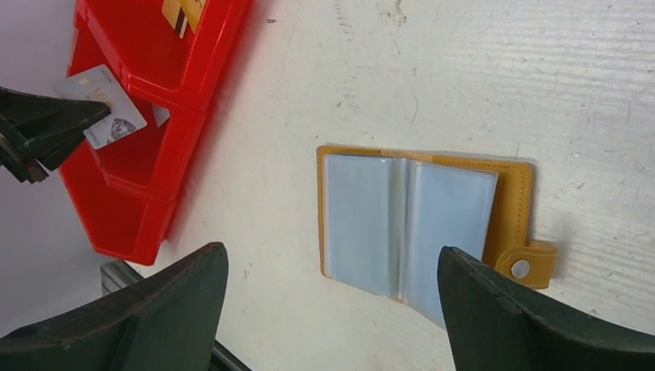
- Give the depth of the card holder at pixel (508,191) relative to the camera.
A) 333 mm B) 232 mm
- B) 232 mm
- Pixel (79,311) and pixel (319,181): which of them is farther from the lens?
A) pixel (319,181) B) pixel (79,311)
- A) pixel (319,181)
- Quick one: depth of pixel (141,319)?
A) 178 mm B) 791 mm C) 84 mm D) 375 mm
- C) 84 mm
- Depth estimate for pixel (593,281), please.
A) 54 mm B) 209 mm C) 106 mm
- B) 209 mm
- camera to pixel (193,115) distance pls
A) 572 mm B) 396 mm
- B) 396 mm
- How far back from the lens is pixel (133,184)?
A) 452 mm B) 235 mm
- A) 452 mm
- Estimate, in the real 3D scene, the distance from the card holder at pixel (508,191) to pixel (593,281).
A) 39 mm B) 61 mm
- B) 61 mm
